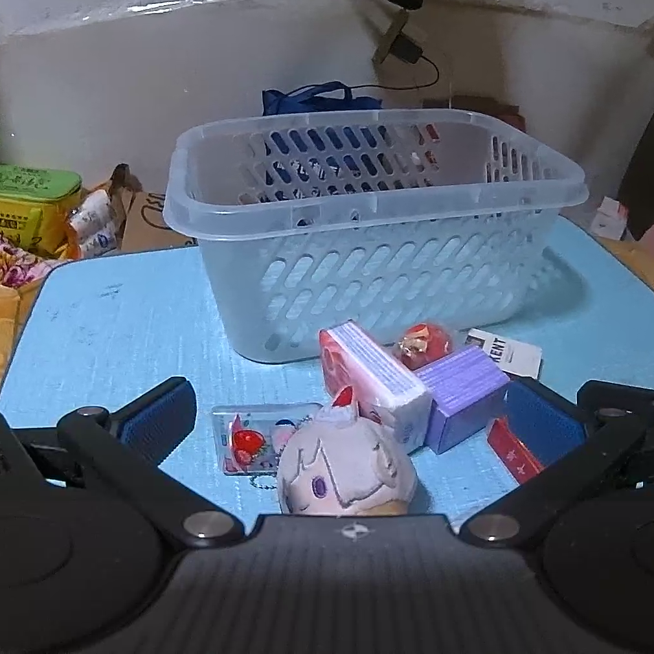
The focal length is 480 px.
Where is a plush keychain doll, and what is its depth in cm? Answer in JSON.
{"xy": [344, 467], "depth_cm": 19.2}
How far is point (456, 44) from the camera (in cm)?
100.8
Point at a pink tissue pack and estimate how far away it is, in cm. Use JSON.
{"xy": [373, 383], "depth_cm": 24.8}
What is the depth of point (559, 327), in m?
0.370
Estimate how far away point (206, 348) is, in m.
0.343
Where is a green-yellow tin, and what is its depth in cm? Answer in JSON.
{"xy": [24, 201], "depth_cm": 85.2}
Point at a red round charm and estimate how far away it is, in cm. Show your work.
Pixel: (425, 344)
Edges: (414, 326), (430, 363)
Size in the image = √((430 - 414)² + (363 - 326)²) = 40 px
Actual size ≈ 2.6 cm
Depth = focal length × actual size / size in the image = 480 × 2.6 / 40 = 31.2 cm
